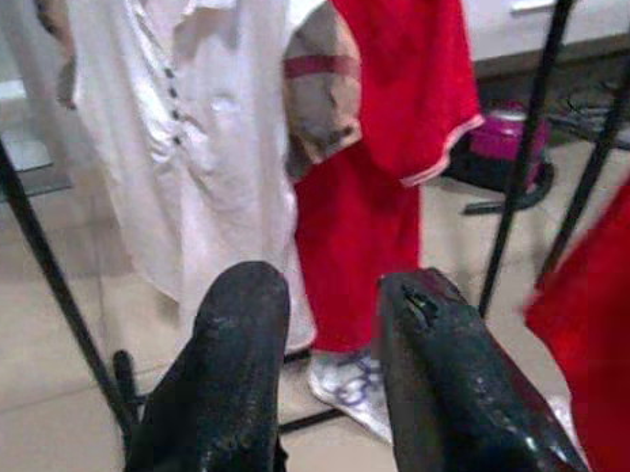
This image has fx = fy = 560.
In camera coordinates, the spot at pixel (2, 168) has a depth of 19.5 inches.
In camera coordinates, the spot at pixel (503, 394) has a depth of 2.5 inches.
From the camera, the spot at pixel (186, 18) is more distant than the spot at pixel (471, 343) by 16.3 inches.
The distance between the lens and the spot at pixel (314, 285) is 28.0 inches.
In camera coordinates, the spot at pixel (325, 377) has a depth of 36.8 inches.
